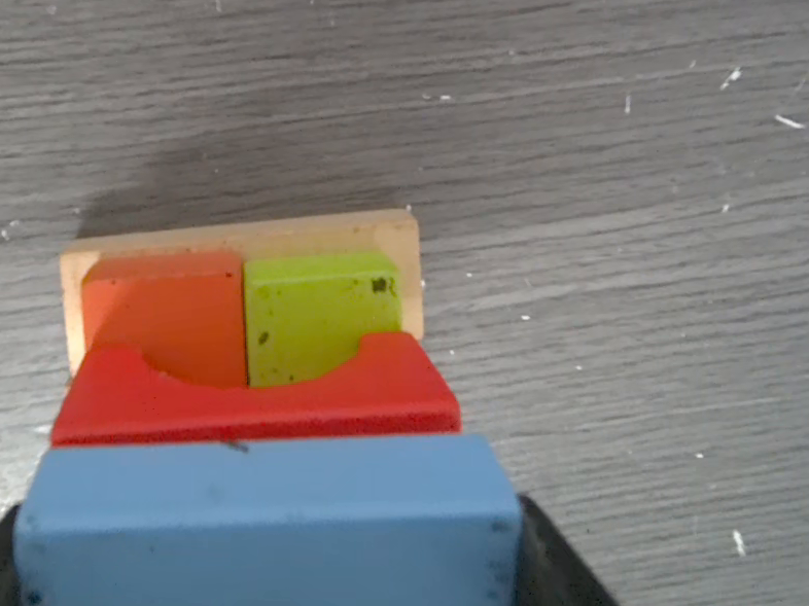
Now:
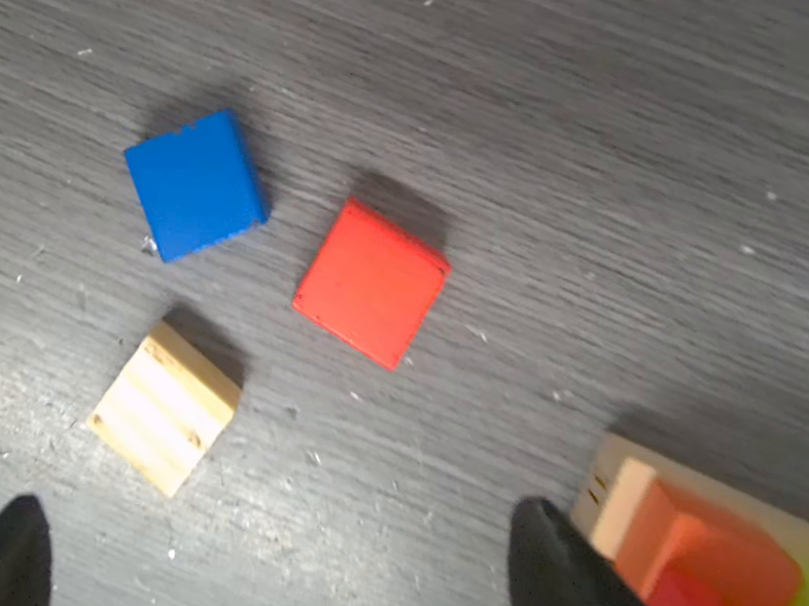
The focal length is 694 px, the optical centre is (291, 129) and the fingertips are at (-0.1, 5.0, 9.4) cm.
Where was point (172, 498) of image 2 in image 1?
out of view
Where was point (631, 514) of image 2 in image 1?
[82, 316]
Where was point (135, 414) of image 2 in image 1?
out of view
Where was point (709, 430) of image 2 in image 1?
[179, 178]
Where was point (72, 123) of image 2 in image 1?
out of view
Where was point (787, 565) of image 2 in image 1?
[227, 276]
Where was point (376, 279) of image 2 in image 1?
out of view
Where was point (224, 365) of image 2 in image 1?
out of view
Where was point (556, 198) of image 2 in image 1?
out of view
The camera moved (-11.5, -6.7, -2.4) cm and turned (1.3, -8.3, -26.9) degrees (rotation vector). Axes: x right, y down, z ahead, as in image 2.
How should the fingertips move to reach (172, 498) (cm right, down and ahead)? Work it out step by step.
Same point in image 1: out of view, so can't triangulate
Estimated depth ≈ 18.4 cm
Right of the camera ≈ -3.1 cm
Down from the camera ≈ 9.2 cm
Offset = (right, down, depth) - fingertips = (-3.1, 9.2, 18.4) - (-0.1, 5.0, 9.4) = (-3.0, 4.2, 9.0) cm
Between the fingers? no
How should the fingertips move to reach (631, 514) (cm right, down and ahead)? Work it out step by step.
Same point in image 1: (82, 316)
Lens distortion: small
Corrected for the turn = (82, 316) rotated by (-1.3, 8.3, 26.9) degrees = (121, 236)
Disparity in x = 121 - 631 = -510 px
Pixels from centre = 121 - 291 = -170 px
Depth = (focal length * move right - pixels from centre * move ahead) / disparity = (694 * (-11.5) - (-170) * (-2.4)) / (-510) = (-7981 - 408) / (-510) = -8389 / (-510) = 16.4 cm
Right of the camera ≈ 8.1 cm
Down from the camera ≈ 8.5 cm
Offset = (right, down, depth) - fingertips = (8.1, 8.5, 16.4) - (-0.1, 5.0, 9.4) = (8.2, 3.5, 7.0) cm
Between the fingers? no
